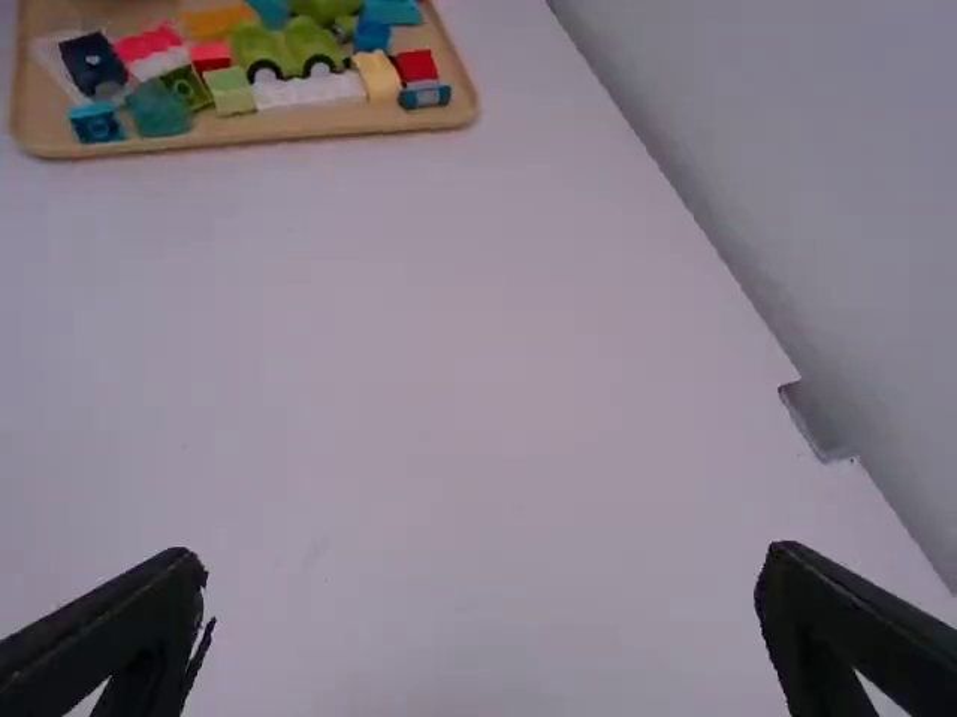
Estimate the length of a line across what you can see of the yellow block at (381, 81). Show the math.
Real size ≈ 4.8 cm
Endpoints: (368, 53), (390, 100)
Size in the image = sqrt((390 - 368)^2 + (100 - 53)^2) = 52 px
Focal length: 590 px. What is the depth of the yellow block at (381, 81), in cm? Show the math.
Depth = focal length * real size / size in the image = 590 * 4.8 / 52 = 54.5 cm
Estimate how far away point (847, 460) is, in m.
0.423
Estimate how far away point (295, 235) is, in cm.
44.3
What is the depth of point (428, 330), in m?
0.418
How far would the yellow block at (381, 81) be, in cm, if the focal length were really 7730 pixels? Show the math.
Depth = focal length * real size / size in the image = 7730 * 4.8 / 52 = 713.5 cm
